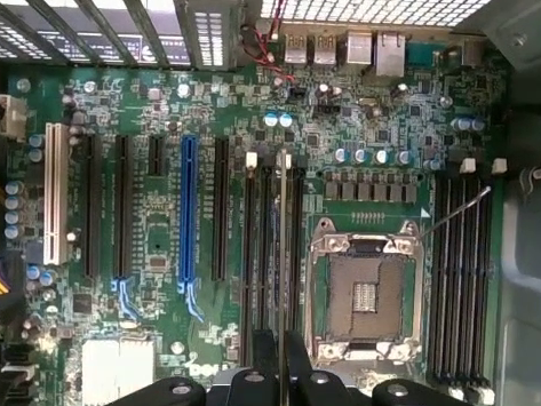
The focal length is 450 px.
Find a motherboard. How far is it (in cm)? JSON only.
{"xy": [191, 209], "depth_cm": 28.1}
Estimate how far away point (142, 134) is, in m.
0.287
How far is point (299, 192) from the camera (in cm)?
28.6
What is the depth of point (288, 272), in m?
0.291
